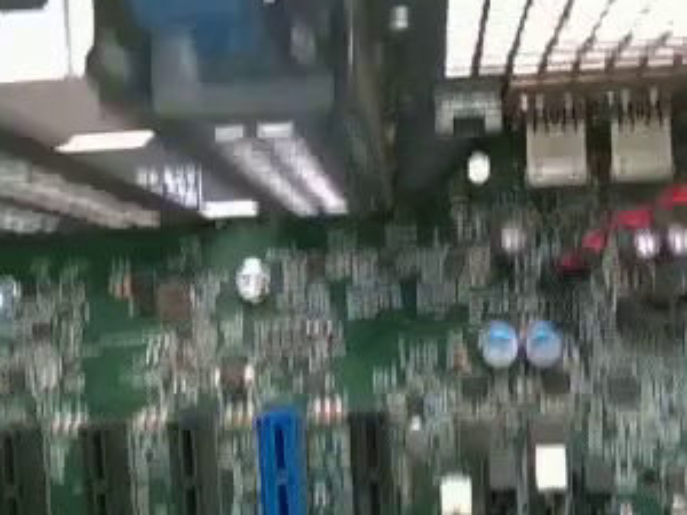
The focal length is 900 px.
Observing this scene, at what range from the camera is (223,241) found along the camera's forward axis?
21.3 centimetres

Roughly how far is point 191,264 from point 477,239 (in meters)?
0.066

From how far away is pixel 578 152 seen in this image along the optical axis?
19.0 cm

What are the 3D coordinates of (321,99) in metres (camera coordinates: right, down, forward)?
(-0.002, -0.017, 0.103)

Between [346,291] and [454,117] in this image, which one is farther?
[346,291]

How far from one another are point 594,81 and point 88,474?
13.8 centimetres

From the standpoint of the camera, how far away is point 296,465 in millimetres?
199

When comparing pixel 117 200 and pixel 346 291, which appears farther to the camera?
pixel 346 291

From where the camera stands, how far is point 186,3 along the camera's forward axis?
0.300ft

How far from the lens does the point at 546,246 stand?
0.205 meters

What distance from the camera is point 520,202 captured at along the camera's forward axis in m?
0.205

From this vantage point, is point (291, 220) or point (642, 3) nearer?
point (642, 3)

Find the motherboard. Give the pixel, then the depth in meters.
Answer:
(372, 378), 0.207 meters

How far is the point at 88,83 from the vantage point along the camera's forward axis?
0.105m

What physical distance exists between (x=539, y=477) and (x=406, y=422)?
0.035 metres

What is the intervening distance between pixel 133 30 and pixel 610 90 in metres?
0.104

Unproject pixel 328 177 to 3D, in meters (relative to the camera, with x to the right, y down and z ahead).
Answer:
(-0.002, -0.013, 0.154)

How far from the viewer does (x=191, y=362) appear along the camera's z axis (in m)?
0.211
